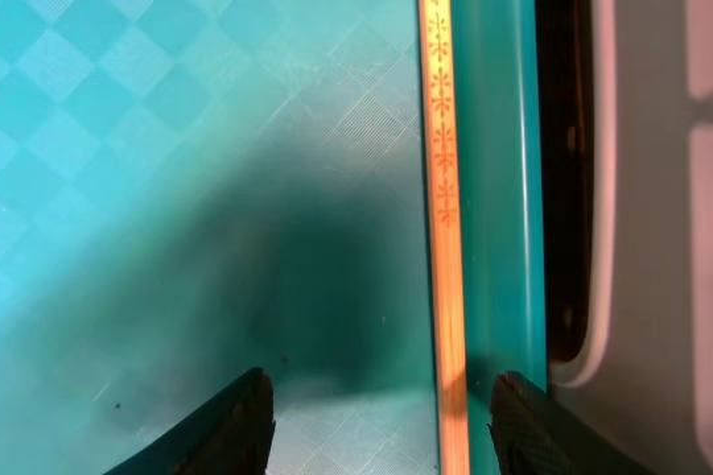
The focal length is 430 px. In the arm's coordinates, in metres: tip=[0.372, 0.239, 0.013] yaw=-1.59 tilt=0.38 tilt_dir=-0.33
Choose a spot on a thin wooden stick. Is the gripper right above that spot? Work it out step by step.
Thin wooden stick: pixel (436, 37)
Going straight down, the gripper lands at: (374, 369)
Error right in the image ≈ 0.014 m
Error up in the image ≈ 0.081 m
Image right, in the arm's axes = (cos(yaw), sin(yaw)) = (cos(-1.59), sin(-1.59)) = (-0.019, -1.000)
Image up, in the arm's axes = (-sin(yaw), cos(yaw)) = (1.000, -0.019)
Move = error right * image right + error up * image up = 0.014 * (-0.019, -1.000) + 0.081 * (1.000, -0.019) = (0.081, -0.016) m
New position = tip + move = (0.372, 0.239) + (0.081, -0.016) = (0.453, 0.223) m
Distance to move = sqrt(0.081^2 + (-0.016)^2) = 0.083 m
Lined up (within 0.02 m)? 0.083 >= 0.02, so no
